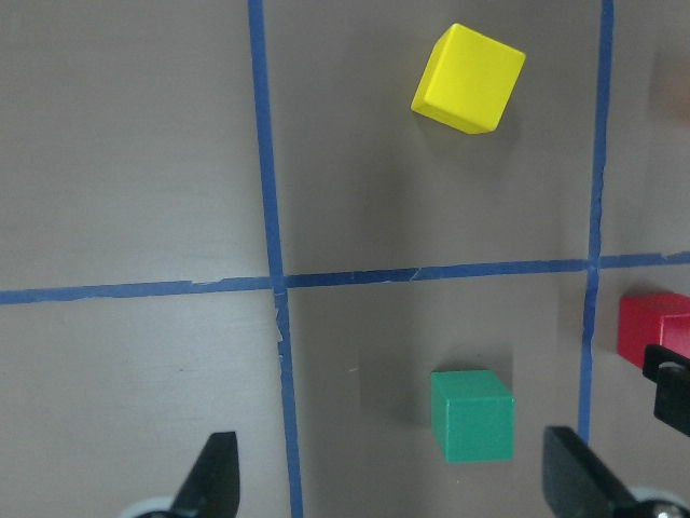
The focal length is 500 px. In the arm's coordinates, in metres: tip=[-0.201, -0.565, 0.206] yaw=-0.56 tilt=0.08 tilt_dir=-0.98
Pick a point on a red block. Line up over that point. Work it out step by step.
Red block: at (652, 318)
Where the gripper would land: (345, 295)
Offset right in the image: about 0.216 m
Offset up in the image: about -0.017 m
Image right, in the arm's axes = (cos(yaw), sin(yaw)) = (cos(-0.56), sin(-0.56)) = (0.847, -0.531)
Image up, in the arm's axes = (-sin(yaw), cos(yaw)) = (0.531, 0.847)
Move = offset right * image right + offset up * image up = 0.216 * (0.847, -0.531) + (-0.017) * (0.531, 0.847) = (0.174, -0.129) m
Target = tip + move = (-0.201, -0.565) + (0.174, -0.129) = (-0.027, -0.694) m
Length of the move = sqrt(0.174^2 + (-0.129)^2) = 0.217 m
Lined up to begin with (within 0.02 m)? 0.217 >= 0.02, so no
